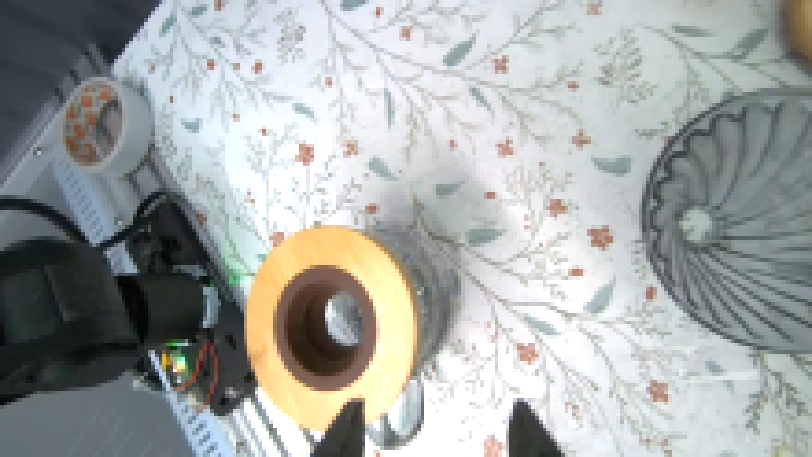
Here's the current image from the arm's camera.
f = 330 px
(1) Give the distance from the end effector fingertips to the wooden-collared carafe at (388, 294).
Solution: 3.1 inches.
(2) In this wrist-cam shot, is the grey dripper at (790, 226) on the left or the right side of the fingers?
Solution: Right.
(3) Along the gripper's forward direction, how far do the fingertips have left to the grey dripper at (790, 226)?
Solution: 5.0 inches.
